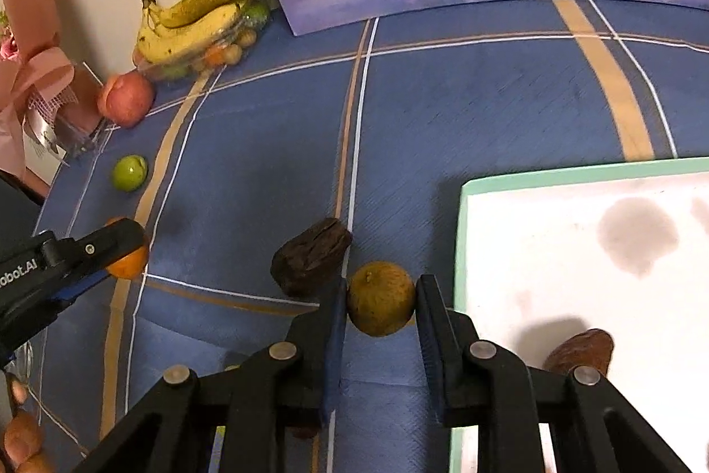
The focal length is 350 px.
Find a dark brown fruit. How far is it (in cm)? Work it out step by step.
Pixel: (310, 262)
Endpoints: (280, 289), (345, 226)
Span in the image = sqrt((345 - 280)^2 + (289 - 226)^2) = 91 px
Real span ≈ 5.5 cm
Distance = focal length * real span / span in the image = 350 * 5.5 / 91 = 21.2 cm
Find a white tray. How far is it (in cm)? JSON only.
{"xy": [461, 260], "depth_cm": 16.9}
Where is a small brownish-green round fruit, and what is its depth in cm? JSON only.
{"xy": [381, 298], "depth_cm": 11.0}
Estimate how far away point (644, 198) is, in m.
0.173
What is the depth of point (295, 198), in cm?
25.0
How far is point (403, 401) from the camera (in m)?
0.167
